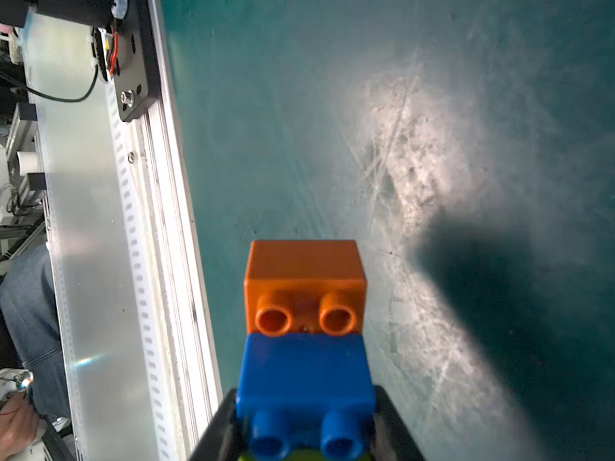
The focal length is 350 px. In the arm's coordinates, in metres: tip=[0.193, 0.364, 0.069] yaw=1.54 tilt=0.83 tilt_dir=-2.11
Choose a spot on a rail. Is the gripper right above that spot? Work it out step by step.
Rail: pixel (101, 246)
Where the gripper would land: (297, 425)
Error right in the image ≈ -0.380 m
Error up in the image ≈ -0.003 m
Image right, in the arm's axes = (cos(yaw), sin(yaw)) = (cos(1.54), sin(1.54)) = (0.031, 1.000)
Image up, in the arm's axes = (-sin(yaw), cos(yaw)) = (-1.000, 0.031)
Move = error right · image right + error up · image up = -0.380 · (0.031, 1.000) + (-0.003) · (-1.000, 0.031) = (-0.009, -0.380) m
Goal = tip + move = (0.193, 0.364) + (-0.009, -0.380) = (0.184, -0.016) m
Distance to move = √((-0.009)² + (-0.380)²) = 0.380 m
Lined up (within 0.02 m)? 0.380 ≥ 0.02, so no
